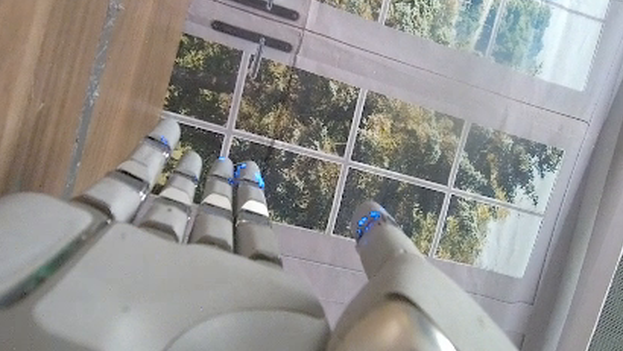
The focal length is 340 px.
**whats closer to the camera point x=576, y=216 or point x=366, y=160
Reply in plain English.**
Point x=366, y=160 is closer to the camera.

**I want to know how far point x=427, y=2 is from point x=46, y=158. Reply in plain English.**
Roughly 56 centimeters in a straight line.

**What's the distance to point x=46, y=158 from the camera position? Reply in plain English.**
It's about 20 centimeters away.

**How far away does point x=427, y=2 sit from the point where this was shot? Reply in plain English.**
56 centimeters or so.

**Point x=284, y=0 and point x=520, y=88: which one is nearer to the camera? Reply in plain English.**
Looks like point x=284, y=0.

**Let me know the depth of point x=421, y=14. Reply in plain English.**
Around 56 centimeters.

